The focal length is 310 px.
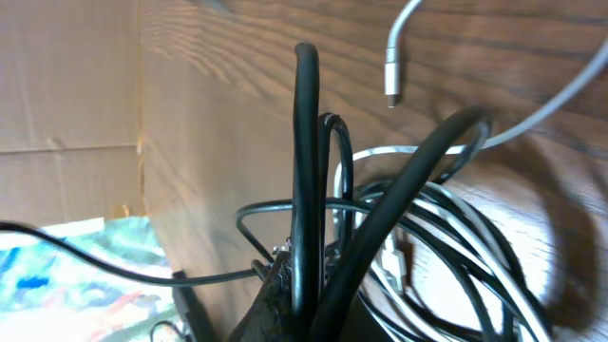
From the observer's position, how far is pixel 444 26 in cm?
14.8

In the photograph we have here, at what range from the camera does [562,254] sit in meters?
0.12

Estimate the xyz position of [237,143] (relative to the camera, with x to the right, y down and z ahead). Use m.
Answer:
(-0.072, -0.029, 0.345)

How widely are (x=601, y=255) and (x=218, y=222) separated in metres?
0.38

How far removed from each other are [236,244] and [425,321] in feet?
0.84

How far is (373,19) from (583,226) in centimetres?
14.2

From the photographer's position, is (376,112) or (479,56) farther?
(376,112)

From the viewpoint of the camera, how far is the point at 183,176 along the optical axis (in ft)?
1.72

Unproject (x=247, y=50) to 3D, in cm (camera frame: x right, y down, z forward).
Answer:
(-5.3, -11.7, 30.4)

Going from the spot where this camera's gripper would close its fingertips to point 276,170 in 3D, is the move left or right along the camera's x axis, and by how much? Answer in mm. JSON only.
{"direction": "left", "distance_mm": 22}

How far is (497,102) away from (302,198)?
4.26 inches

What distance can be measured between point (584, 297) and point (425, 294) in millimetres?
70

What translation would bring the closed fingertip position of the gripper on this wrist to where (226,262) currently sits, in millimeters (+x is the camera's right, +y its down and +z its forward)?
(-98, 88, 312)

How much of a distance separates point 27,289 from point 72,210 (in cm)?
21.2

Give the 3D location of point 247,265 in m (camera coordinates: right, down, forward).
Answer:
(-0.062, 0.111, 0.355)

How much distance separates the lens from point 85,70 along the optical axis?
690mm

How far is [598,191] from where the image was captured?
0.360 ft

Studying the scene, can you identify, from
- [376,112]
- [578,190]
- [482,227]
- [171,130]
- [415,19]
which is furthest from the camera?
[171,130]

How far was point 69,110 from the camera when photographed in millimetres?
704

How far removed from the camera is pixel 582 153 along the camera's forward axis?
0.11 meters

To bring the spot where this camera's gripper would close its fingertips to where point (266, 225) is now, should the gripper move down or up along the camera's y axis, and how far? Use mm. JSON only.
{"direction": "down", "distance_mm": 21}

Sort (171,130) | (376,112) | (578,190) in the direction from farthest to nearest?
(171,130)
(376,112)
(578,190)

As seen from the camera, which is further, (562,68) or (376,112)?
(376,112)

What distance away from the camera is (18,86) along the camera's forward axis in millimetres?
641

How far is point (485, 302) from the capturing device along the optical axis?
0.14 metres

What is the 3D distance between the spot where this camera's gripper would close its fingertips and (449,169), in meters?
0.10
